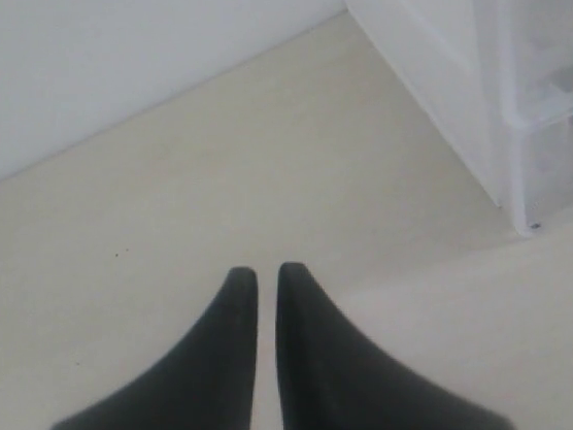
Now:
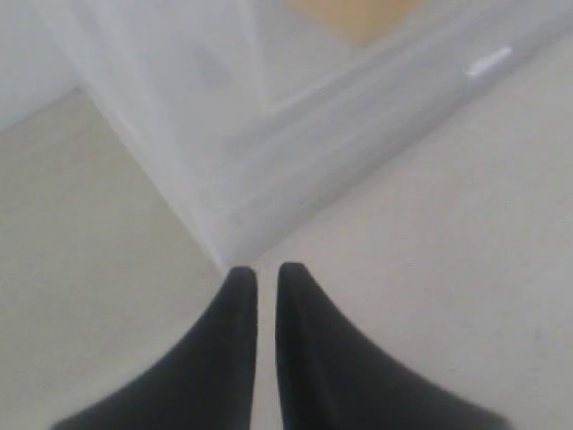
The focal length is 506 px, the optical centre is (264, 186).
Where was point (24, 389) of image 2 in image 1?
hidden
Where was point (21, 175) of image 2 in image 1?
[289, 93]
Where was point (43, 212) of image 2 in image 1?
[310, 131]
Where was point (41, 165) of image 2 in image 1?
[309, 86]
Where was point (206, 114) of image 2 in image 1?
[565, 37]
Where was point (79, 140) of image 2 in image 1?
[347, 65]
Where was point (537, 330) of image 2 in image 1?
out of view
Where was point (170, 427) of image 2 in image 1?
on the gripper
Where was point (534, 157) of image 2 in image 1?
out of view
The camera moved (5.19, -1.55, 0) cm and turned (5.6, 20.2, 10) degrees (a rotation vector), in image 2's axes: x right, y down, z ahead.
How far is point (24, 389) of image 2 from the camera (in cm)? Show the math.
In image 1: hidden, so can't triangulate
Depth ≈ 25.7 cm
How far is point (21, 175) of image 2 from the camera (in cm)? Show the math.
In image 1: (289, 93)
Lens distortion: small
With the camera's turn undone = (289, 93) rotated by (-5.6, -20.2, -10) degrees = (94, 153)
Disparity in x = 94 - 21 = 73 px
Pixels from centre = 94 - 264 = -170 px
Depth = (focal length · move right - pixels from centre · move ahead) / disparity = (506 · 5.19 - (-170) · 0) / 73 = (2626.14 - 0) / 73 = 2626.14 / 73 = 36.0 cm
